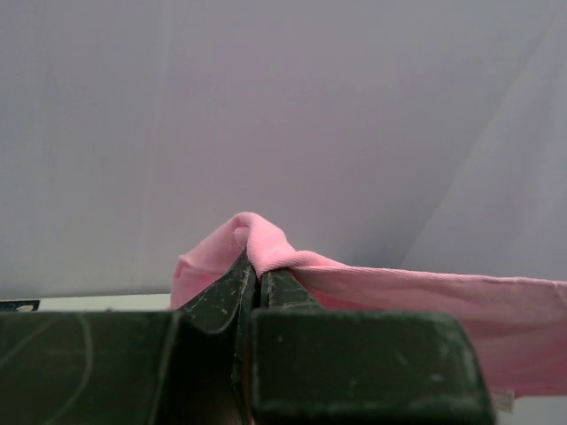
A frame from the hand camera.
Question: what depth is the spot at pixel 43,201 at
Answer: It's about 0.670 m away.

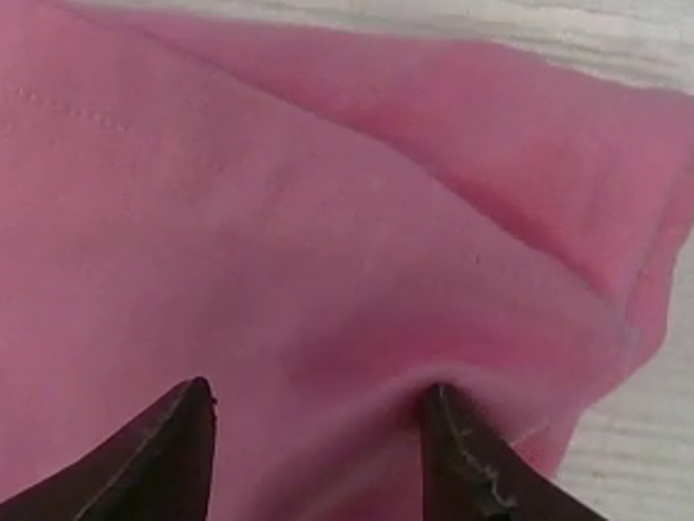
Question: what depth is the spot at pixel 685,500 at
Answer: It's about 0.188 m away.

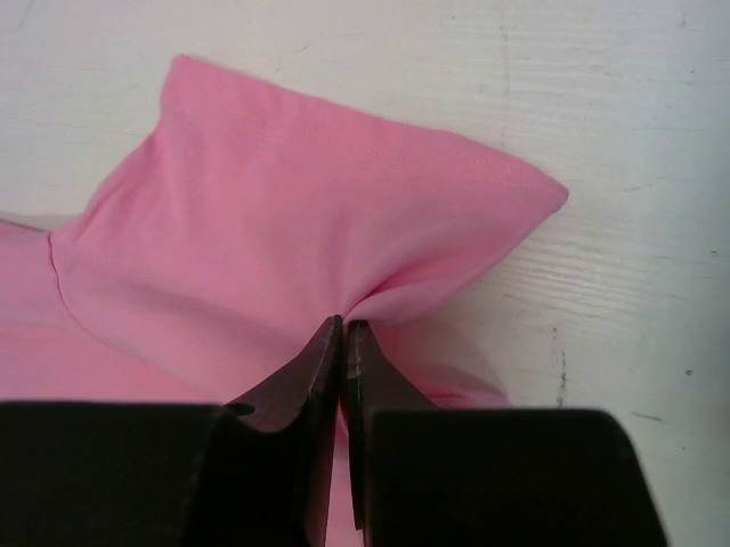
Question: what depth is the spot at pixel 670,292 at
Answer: It's about 0.167 m away.

